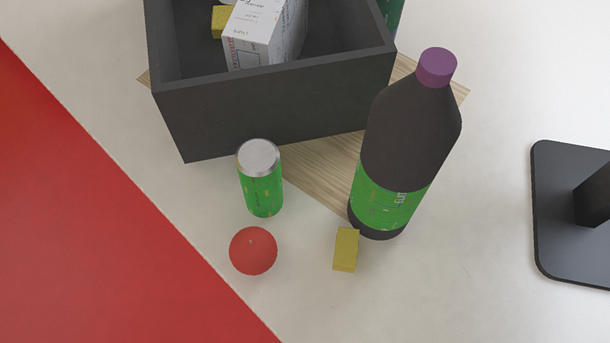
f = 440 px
How much more distant from the viewpoint is the spot at pixel (254,109) than the bottle located at (404,146)?
(A) 0.58 meters
(B) 0.32 meters
(C) 0.10 meters
(D) 0.18 meters
(D) 0.18 meters

How distant is the can located at (260,176) from the bottle located at (404,146)?
(A) 0.10 meters
(B) 0.18 meters
(B) 0.18 meters

how far is it the block located at (346,250) to the spot at pixel (195,294)
(A) 0.39 meters
(B) 0.77 meters
(C) 0.20 meters
(D) 1.52 meters
(B) 0.77 meters

Which object has the greater depth, the spot at pixel (188,80) or the spot at pixel (145,199)?
(A) the spot at pixel (145,199)
(B) the spot at pixel (188,80)
(A) the spot at pixel (145,199)

